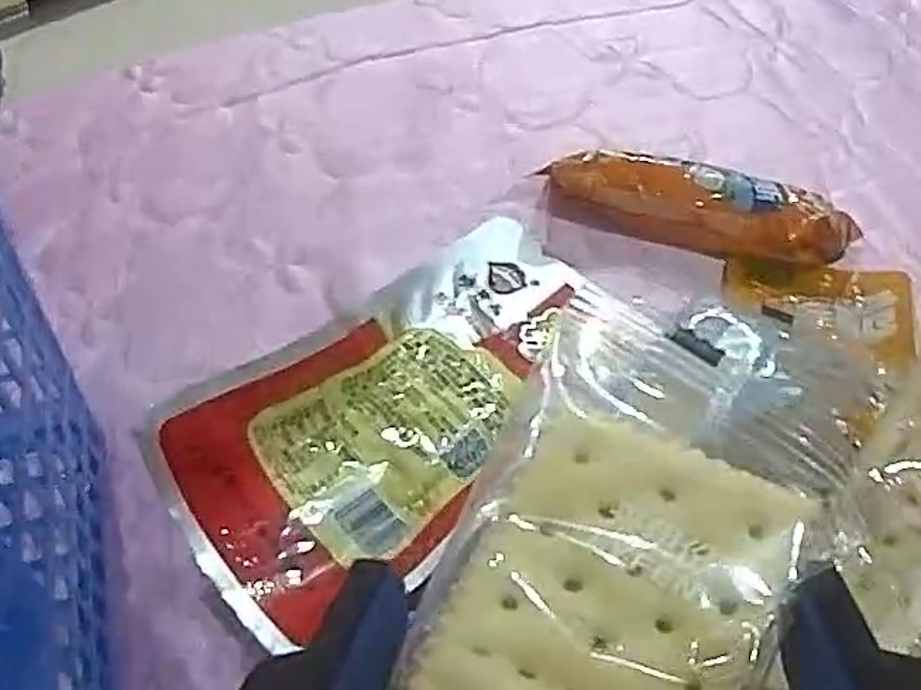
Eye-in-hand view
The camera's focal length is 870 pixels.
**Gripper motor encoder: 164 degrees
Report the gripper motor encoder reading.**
The gripper motor encoder reads 164 degrees.

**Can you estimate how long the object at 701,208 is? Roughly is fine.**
approximately 10 centimeters

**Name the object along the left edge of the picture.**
A blue plastic basket

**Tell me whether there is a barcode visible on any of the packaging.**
Yes, there is a barcode visible on one of the packages.

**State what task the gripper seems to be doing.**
Picking up packaged snacks

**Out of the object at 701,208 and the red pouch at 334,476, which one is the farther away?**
the object at 701,208

